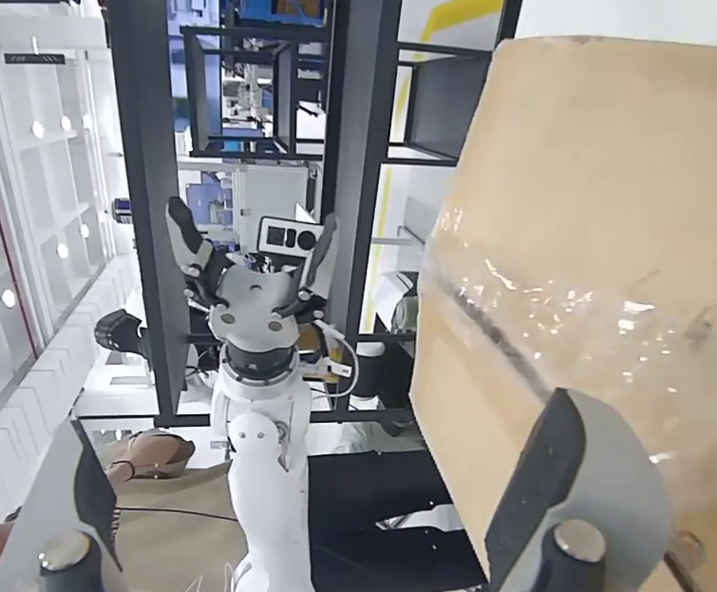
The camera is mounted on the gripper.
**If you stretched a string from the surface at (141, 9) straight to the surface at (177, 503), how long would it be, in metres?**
0.858

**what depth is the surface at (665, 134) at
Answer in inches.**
6.0

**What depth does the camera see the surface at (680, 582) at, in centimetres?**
13.2

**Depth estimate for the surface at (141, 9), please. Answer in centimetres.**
63.8

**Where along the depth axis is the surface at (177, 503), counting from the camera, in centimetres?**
88.7

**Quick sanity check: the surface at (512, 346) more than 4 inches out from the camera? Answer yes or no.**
yes

